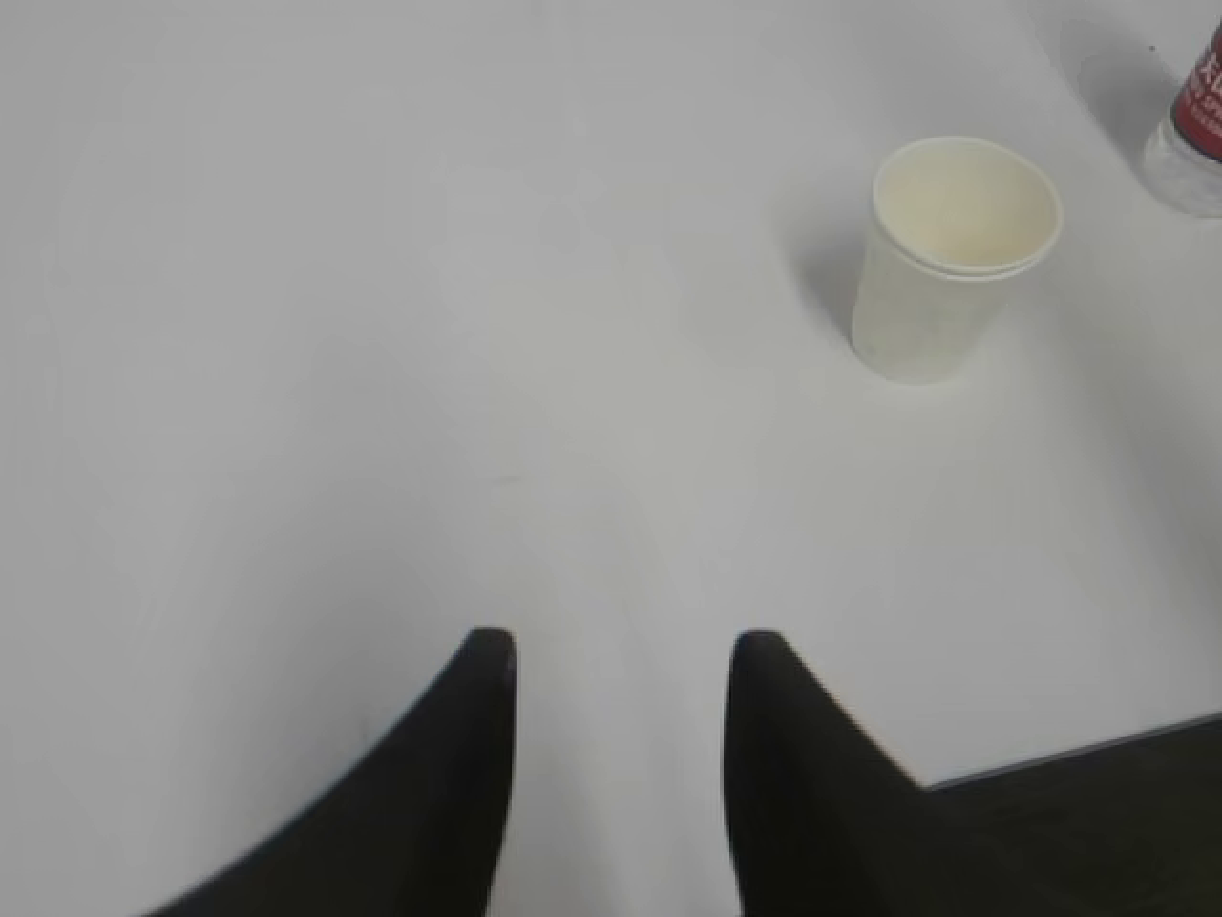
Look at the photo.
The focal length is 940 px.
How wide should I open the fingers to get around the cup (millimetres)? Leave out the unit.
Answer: 61
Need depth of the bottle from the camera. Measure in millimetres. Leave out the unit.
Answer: 443
